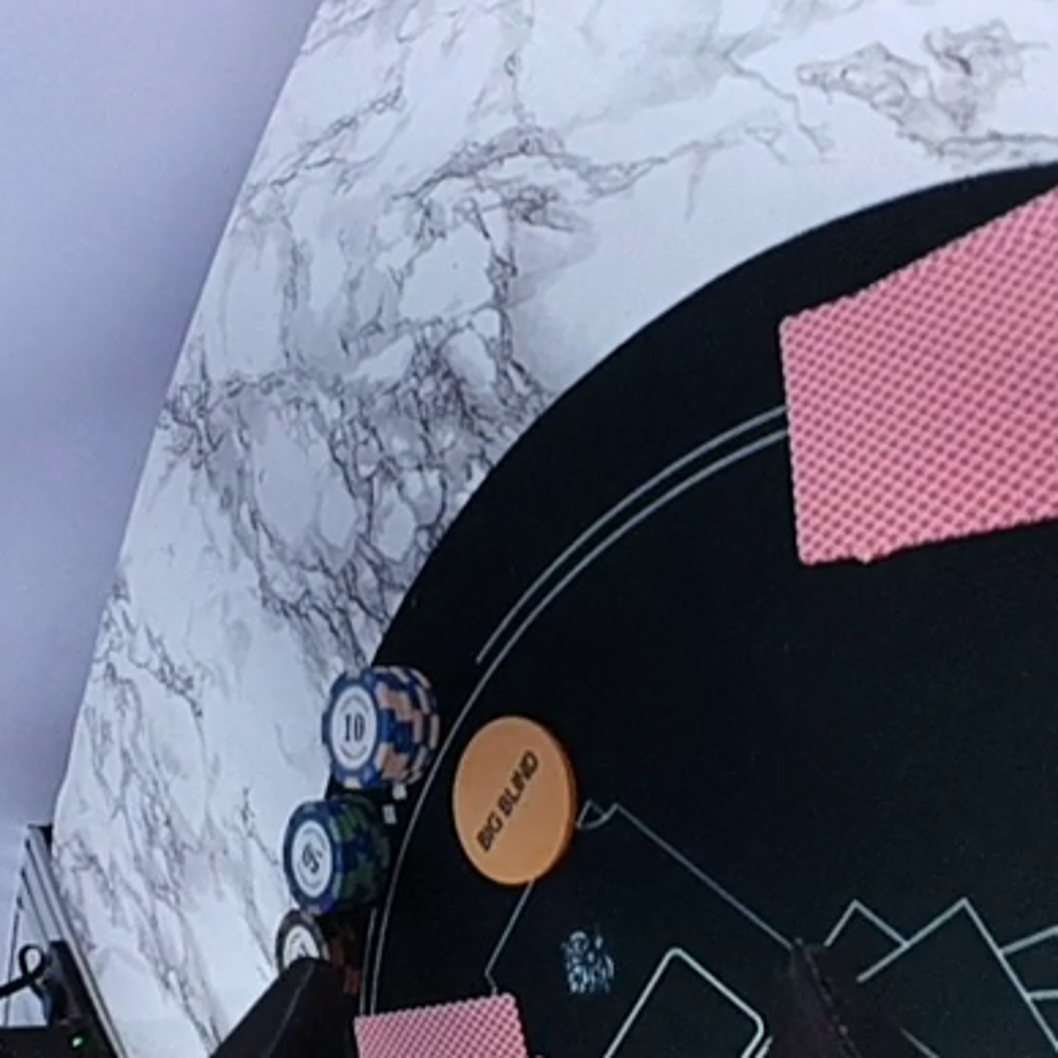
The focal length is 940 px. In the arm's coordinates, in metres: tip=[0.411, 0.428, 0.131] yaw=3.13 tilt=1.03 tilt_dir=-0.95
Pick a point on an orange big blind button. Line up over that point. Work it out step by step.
Orange big blind button: pixel (514, 794)
Going straight down, the gripper lands at: (953, 895)
Error right in the image ≈ -0.126 m
Error up in the image ≈ 0.029 m
Image right, in the arm's axes = (cos(yaw), sin(yaw)) = (cos(3.13), sin(3.13)) = (-1.000, 0.012)
Image up, in the arm's axes = (-sin(yaw), cos(yaw)) = (-0.012, -1.000)
Move = error right × image right + error up × image up = -0.126 × (-1.000, 0.012) + 0.029 × (-0.012, -1.000) = (0.126, -0.031) m
New position = tip + move = (0.411, 0.428) + (0.126, -0.031) = (0.537, 0.397) m
Length of the move = √(0.126² + (-0.031)²) = 0.130 m
Lined up to begin with (within 0.02 m)? 0.130 ≥ 0.02, so no
